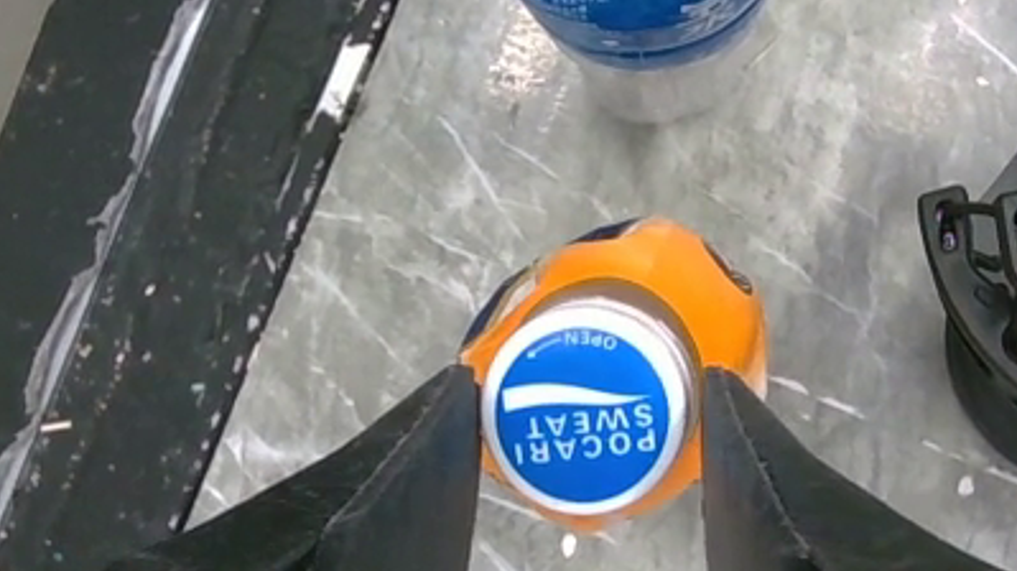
What's the as-the-crow-flies distance from the little orange plastic bottle at x=592, y=345 to the blue label at x=582, y=409 in cm? A rough figure will do.

1 cm.

Is the blue label at x=582, y=409 more than 1 cm wide, edge to edge? Reply YES or NO.

YES.

